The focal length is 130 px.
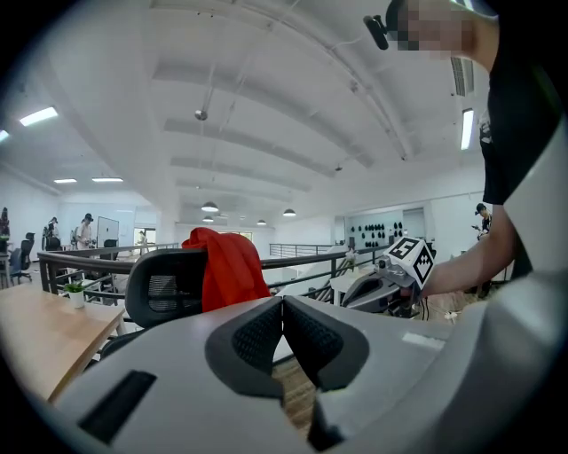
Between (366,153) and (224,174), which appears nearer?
(366,153)

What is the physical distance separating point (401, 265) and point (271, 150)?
4.182 meters

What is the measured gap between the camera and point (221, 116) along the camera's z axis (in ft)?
7.699

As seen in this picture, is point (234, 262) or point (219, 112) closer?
point (234, 262)

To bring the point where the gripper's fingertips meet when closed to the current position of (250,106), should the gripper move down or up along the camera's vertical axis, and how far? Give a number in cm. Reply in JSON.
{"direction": "up", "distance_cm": 258.0}

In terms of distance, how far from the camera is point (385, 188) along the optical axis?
405.1cm

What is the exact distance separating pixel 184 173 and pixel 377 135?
628.3 cm

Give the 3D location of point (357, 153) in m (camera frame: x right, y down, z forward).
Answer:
(2.214, -2.231, 3.457)

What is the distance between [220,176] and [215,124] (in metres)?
2.328

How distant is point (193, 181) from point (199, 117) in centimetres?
420.3

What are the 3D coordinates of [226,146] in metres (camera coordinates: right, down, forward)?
(-1.635, -2.336, 3.360)

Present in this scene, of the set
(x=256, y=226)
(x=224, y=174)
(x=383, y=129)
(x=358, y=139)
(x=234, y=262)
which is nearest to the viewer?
(x=234, y=262)

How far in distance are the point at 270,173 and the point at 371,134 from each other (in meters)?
3.668

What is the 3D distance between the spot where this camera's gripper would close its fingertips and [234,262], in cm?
17.3

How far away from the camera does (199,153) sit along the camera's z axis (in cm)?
345.8

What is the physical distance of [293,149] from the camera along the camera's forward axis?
12.363 ft

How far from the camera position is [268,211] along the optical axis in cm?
680.2

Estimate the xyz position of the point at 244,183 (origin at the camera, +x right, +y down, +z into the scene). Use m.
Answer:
(-1.620, -1.852, 5.299)

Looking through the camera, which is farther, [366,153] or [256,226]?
[256,226]

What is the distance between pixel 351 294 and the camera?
0.749 feet

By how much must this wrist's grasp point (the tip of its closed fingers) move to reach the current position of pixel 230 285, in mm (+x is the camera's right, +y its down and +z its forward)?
(-99, 45, 101)

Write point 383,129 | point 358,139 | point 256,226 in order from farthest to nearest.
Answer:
point 256,226
point 358,139
point 383,129

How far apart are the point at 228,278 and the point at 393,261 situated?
316mm

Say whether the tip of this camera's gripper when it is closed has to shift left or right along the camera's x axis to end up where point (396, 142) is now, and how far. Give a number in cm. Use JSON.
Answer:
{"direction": "right", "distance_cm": 280.5}

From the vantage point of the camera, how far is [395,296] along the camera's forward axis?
0.596 feet

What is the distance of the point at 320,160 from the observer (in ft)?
14.083

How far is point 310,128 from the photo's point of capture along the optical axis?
8.150ft
